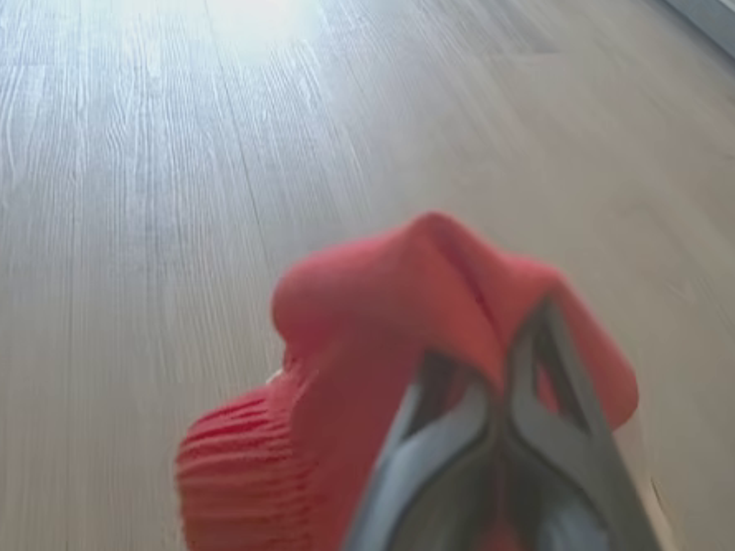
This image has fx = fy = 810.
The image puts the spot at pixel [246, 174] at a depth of 99 cm.
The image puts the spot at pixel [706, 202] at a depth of 98 cm.
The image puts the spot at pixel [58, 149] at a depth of 102 cm.
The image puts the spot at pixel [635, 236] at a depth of 93 cm.
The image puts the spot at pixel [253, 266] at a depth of 87 cm.
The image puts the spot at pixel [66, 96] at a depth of 110 cm.
